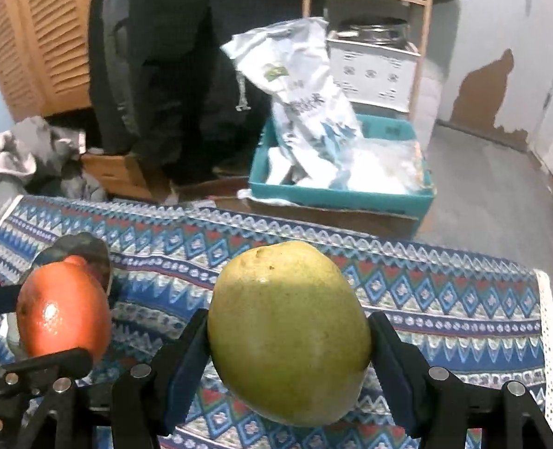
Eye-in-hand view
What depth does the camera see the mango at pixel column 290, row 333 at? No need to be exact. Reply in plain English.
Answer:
I'd estimate 9 cm.
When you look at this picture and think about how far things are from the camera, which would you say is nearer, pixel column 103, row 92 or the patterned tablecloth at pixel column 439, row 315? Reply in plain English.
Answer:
The closer one is the patterned tablecloth at pixel column 439, row 315.
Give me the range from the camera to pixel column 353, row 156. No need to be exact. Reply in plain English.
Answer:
The depth is 52 cm.
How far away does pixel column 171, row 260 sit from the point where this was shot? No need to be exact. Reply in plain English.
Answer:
Close to 37 cm.
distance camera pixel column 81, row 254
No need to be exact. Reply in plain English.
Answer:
Approximately 39 cm.
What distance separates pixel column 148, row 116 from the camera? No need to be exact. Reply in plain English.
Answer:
That's 54 cm.
